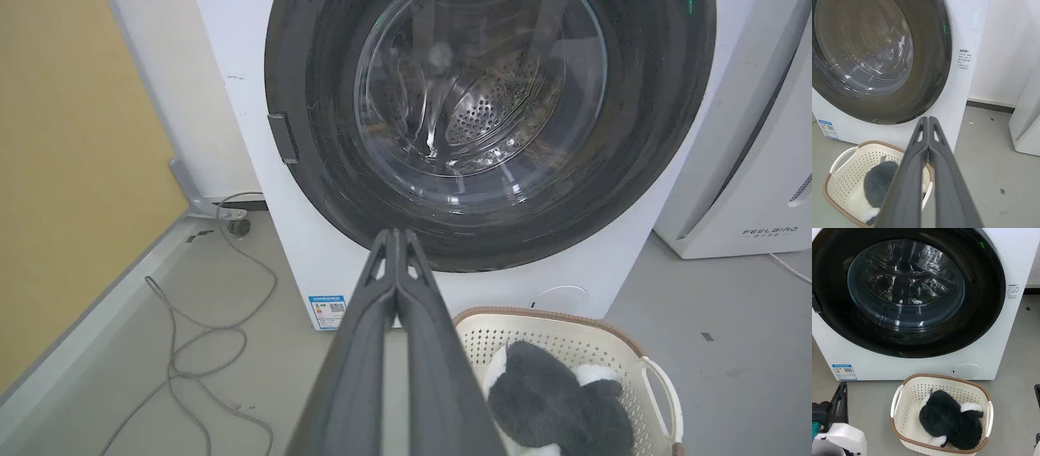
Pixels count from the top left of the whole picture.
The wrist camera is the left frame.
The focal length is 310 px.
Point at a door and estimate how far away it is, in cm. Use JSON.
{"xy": [317, 96], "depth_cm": 36.2}
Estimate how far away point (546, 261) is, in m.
0.530
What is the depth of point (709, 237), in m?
0.715
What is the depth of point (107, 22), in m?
0.728
